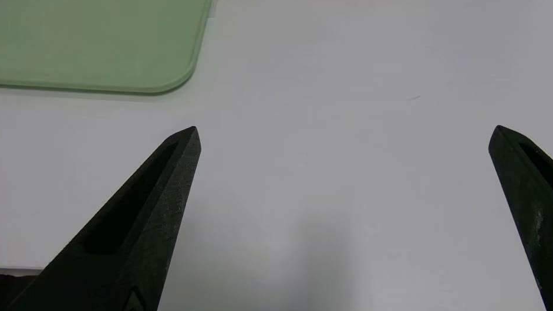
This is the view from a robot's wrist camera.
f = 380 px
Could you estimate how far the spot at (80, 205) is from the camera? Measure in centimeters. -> Roughly 28.1 cm from the viewpoint.
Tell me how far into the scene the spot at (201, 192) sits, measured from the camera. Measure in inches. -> Roughly 11.3 in.
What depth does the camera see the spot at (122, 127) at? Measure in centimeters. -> Approximately 31.6 cm.
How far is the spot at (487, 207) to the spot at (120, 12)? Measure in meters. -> 0.377 m
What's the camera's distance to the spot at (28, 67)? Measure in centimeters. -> I'd say 34.6 cm.
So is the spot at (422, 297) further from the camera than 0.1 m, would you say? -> Yes.
